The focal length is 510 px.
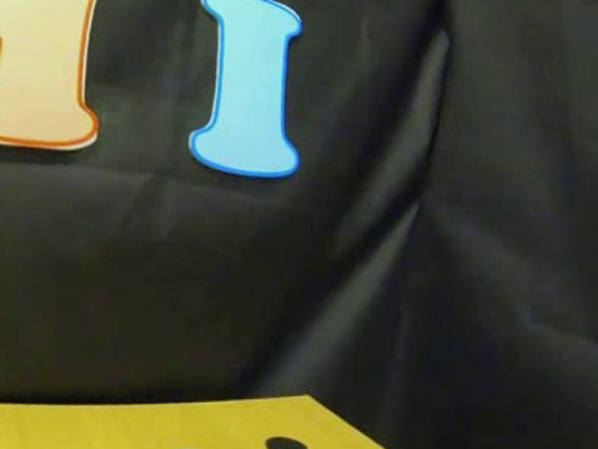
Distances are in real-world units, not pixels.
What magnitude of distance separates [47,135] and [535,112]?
27.55 inches

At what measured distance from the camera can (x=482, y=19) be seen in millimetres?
756

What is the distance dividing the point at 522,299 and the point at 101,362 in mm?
590

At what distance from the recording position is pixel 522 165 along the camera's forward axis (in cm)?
70.3

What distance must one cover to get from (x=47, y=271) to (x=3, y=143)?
164 mm

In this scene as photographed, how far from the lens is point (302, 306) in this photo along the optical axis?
0.714 metres

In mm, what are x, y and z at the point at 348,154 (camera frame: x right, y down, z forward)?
(74, -112, 704)

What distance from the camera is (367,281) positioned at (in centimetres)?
76.7

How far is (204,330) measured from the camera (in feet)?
2.001

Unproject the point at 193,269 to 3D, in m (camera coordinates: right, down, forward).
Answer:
(-0.125, 0.061, 0.578)

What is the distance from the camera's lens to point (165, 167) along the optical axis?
0.539 metres

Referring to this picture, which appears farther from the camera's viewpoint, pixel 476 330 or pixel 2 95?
pixel 476 330

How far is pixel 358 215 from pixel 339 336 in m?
0.205

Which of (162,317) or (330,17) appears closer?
(162,317)

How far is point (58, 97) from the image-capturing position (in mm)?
455

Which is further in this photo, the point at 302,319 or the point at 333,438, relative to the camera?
the point at 302,319

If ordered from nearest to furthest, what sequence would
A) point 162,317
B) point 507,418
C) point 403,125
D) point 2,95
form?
1. point 2,95
2. point 162,317
3. point 507,418
4. point 403,125

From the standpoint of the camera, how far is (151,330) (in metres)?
0.564

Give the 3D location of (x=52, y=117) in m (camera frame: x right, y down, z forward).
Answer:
(-0.243, -0.132, 0.454)

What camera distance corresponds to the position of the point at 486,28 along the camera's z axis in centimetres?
75.0

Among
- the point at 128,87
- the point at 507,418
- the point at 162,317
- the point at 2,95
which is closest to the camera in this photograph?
the point at 2,95

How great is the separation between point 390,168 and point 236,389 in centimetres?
43.6

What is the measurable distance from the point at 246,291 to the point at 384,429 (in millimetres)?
412
